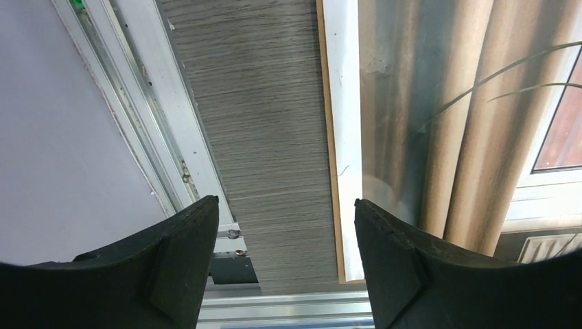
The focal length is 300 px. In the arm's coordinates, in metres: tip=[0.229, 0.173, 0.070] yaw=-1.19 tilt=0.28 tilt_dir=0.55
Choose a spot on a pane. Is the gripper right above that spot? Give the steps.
Pane: pixel (561, 154)
Spot straight below the gripper: (291, 145)
Gap right in the image ≈ 0.176 m
Gap up in the image ≈ -0.002 m
Image right, in the arm's axes = (cos(yaw), sin(yaw)) = (cos(-1.19), sin(-1.19)) = (0.372, -0.928)
Image up, in the arm's axes = (-sin(yaw), cos(yaw)) = (0.928, 0.372)
Move = gap right · image right + gap up · image up = 0.176 · (0.372, -0.928) + (-0.002) · (0.928, 0.372) = (0.064, -0.164) m
Goal = tip + move = (0.229, 0.173) + (0.064, -0.164) = (0.293, 0.009) m
Distance to move = √(0.064² + (-0.164)²) = 0.176 m
Lined up (within 0.02 m)? 0.176 ≥ 0.02, so no
